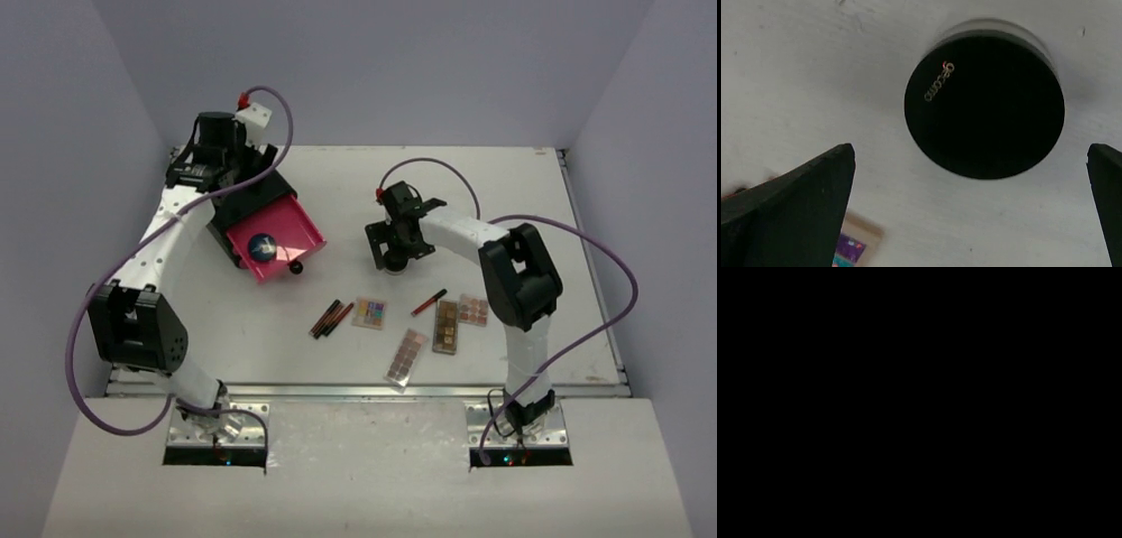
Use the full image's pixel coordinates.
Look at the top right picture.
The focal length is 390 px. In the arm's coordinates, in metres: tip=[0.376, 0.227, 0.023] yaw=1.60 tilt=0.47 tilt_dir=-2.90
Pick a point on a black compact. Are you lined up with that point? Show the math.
Black compact: pixel (984, 105)
Where the gripper would land: (970, 145)
Error right in the image ~ 0.005 m
Error up in the image ~ 0.017 m
Image right, in the arm's axes = (cos(yaw), sin(yaw)) = (cos(1.60), sin(1.60)) = (-0.029, 1.000)
Image up, in the arm's axes = (-sin(yaw), cos(yaw)) = (-1.000, -0.029)
Move = error right * image right + error up * image up = 0.005 * (-0.029, 1.000) + 0.017 * (-1.000, -0.029) = (-0.017, 0.005) m
Target = tip + move = (0.376, 0.227) + (-0.017, 0.005) = (0.359, 0.232) m
Distance to move = sqrt((-0.017)**2 + 0.005**2) = 0.018 m
Lined up (within 0.02 m)? 0.018 < 0.02, so yes
